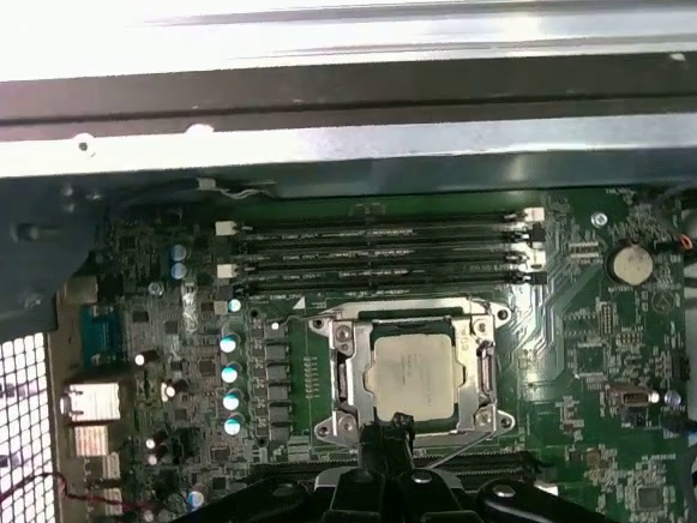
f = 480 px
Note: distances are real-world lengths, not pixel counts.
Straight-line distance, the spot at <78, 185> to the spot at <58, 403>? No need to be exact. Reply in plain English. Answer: As the crow flies, the spot at <78, 185> to the spot at <58, 403> is 105 mm.
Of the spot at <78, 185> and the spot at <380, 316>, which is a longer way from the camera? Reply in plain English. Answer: For the spot at <78, 185> versus the spot at <380, 316>, the deeper object is the spot at <380, 316>.
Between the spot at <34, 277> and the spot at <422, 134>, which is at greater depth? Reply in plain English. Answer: In terms of distance to the camera, between the spot at <34, 277> and the spot at <422, 134> the larger belongs to the spot at <34, 277>.
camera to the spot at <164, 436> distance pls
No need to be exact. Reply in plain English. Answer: The spot at <164, 436> has a depth from the camera of 244 mm.
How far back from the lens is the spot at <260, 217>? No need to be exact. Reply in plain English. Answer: The spot at <260, 217> appears at a camera distance of 242 mm.
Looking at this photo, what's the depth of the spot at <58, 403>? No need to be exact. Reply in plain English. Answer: The image puts the spot at <58, 403> at a depth of 213 mm.
